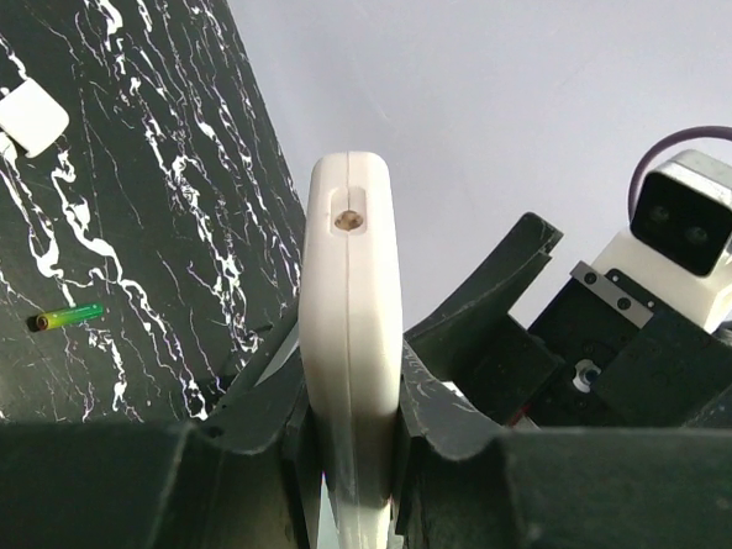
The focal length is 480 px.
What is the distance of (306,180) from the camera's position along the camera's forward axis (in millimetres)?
762

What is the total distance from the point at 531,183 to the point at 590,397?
54.8 centimetres

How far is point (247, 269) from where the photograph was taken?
543mm

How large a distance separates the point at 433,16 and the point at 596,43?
0.218 metres

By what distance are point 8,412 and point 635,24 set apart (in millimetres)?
762

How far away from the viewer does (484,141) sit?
0.711m

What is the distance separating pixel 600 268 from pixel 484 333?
66mm

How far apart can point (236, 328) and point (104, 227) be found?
17.9 centimetres

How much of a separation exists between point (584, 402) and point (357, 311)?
19.7cm

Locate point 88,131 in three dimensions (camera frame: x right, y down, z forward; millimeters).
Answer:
(-212, -109, 364)

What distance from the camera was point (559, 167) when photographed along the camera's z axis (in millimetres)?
705

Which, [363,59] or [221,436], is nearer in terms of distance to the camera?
[221,436]

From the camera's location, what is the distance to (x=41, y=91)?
0.328 m

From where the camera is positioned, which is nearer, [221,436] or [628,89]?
[221,436]

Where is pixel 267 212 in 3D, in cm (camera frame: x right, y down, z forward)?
(-12.7, -7.9, 61.9)

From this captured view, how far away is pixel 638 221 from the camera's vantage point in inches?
8.86

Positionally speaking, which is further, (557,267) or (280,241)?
(557,267)

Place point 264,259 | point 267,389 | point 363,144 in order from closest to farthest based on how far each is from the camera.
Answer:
1. point 267,389
2. point 264,259
3. point 363,144

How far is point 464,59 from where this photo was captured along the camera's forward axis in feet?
2.204

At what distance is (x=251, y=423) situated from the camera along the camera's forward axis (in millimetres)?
79

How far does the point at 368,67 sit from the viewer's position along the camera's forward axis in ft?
2.289

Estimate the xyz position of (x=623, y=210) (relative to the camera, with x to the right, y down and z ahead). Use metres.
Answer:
(0.381, -0.095, 0.711)

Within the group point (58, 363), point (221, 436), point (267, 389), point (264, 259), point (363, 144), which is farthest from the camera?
point (363, 144)
